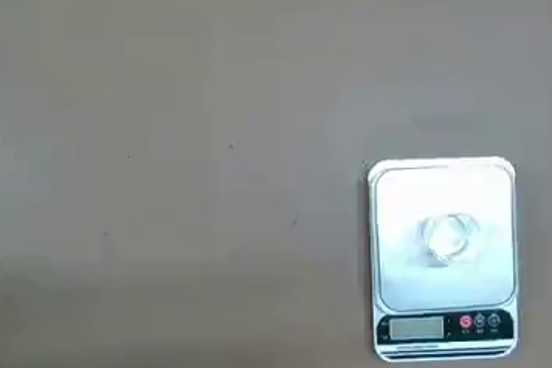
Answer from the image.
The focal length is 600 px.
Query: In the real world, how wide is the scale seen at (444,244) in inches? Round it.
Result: 6 in
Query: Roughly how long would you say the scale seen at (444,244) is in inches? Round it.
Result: 8 in
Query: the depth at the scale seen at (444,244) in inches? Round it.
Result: 23 in
